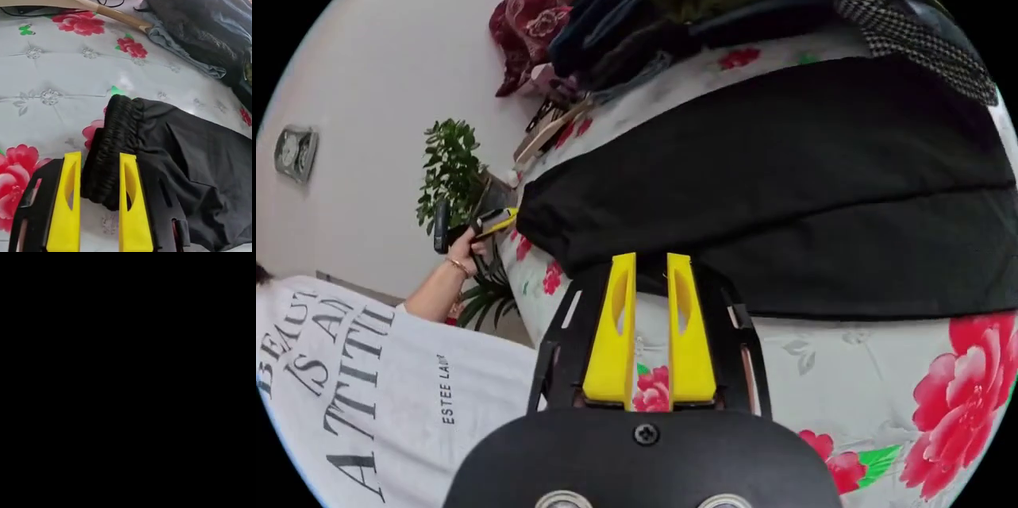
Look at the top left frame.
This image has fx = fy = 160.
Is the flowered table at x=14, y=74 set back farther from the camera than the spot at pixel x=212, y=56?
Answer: Nope.
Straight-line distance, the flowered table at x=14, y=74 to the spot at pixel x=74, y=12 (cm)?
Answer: Close to 26.6 centimeters.
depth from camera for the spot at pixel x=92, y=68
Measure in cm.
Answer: Looks like 31.3 centimeters.
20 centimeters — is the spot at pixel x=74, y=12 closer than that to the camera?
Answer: Nope.
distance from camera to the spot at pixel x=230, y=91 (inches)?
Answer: The camera is 21.0 inches from the spot at pixel x=230, y=91.
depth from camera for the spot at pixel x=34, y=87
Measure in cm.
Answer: The depth is 25.1 centimeters.
